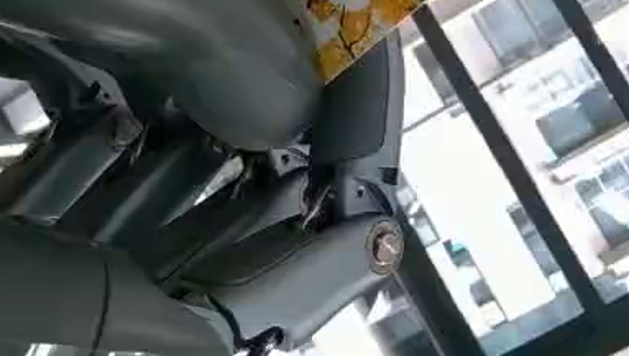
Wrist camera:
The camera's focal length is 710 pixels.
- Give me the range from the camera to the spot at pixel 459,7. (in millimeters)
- The depth of the spot at pixel 459,7 is 3471 mm.
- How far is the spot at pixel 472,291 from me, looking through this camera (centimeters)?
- The z-distance from the camera to the spot at pixel 472,291 is 345.1 cm.
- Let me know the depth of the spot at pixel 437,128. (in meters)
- The spot at pixel 437,128 has a depth from the camera of 3.492 m.
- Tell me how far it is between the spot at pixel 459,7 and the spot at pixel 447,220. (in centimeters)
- From the spot at pixel 459,7 to the spot at pixel 447,220 it is 106.0 cm.
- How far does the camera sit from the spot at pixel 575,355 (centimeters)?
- The distance between the lens and the spot at pixel 575,355 is 329.2 cm.
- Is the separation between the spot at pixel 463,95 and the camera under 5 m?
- Yep
